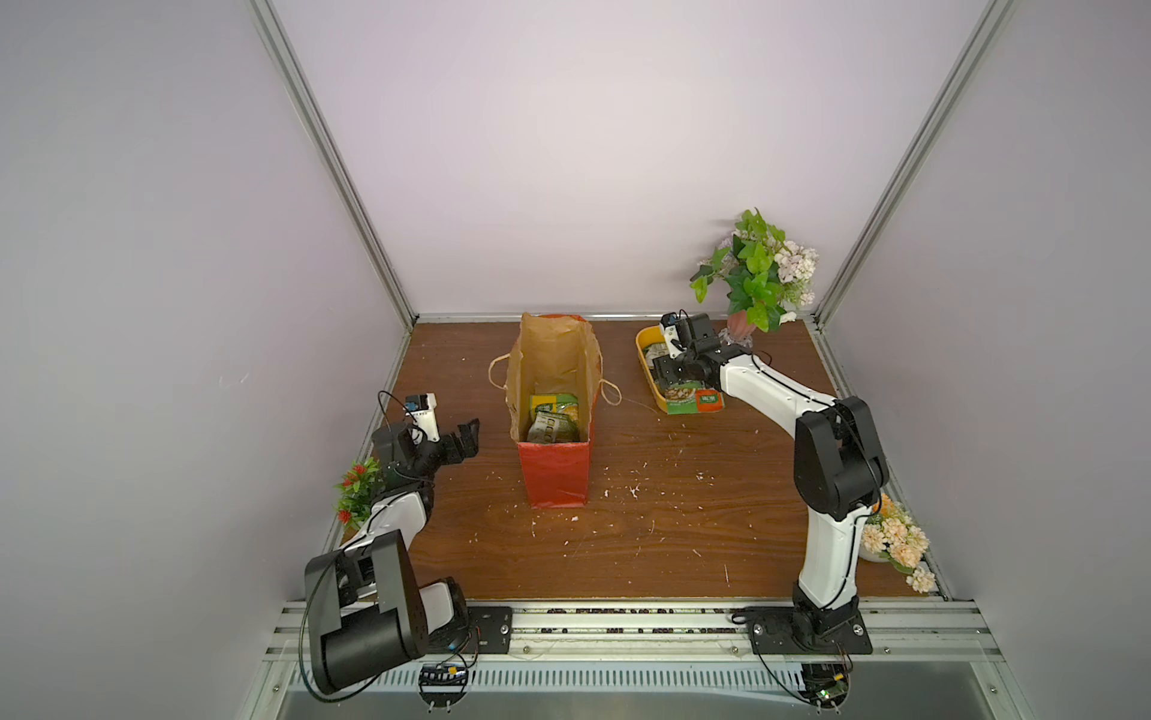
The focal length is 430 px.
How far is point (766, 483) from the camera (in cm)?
92.3
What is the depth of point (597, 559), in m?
0.831
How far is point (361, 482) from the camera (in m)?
0.759
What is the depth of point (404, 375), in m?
1.133
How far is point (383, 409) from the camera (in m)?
0.674
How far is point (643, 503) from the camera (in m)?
0.900
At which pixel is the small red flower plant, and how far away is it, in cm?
(361, 484), 75.7 cm
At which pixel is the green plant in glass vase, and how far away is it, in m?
(758, 264), 0.888 m
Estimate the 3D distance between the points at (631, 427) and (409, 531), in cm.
55.7
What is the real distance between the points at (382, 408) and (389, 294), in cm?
59.2
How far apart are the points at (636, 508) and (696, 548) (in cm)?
13.6
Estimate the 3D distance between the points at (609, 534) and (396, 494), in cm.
41.2
